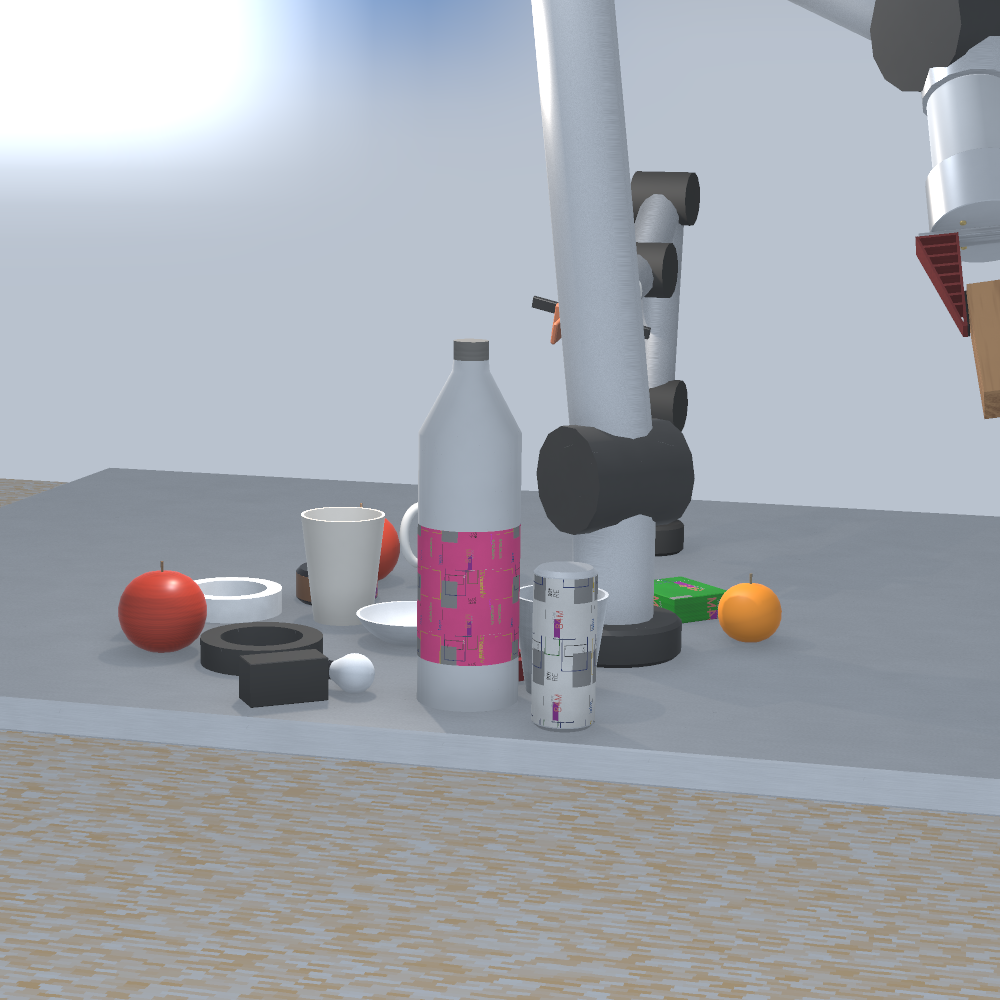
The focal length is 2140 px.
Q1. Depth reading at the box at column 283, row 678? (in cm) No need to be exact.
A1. 182

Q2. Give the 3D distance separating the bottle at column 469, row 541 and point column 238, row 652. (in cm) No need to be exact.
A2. 27

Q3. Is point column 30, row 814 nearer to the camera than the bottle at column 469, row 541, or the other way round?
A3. bottle at column 469, row 541

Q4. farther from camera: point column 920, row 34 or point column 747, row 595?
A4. point column 747, row 595

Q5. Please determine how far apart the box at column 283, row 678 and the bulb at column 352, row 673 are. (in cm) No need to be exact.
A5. 6

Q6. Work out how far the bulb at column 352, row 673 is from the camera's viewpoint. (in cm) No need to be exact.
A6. 185

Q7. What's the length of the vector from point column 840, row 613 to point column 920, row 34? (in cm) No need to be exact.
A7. 71

